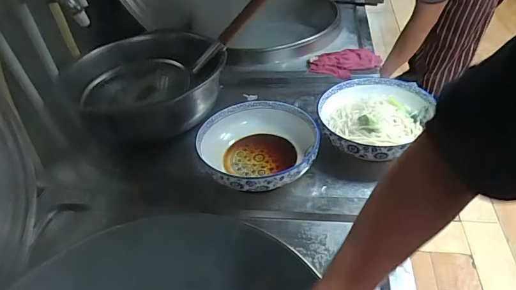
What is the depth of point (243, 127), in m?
0.652
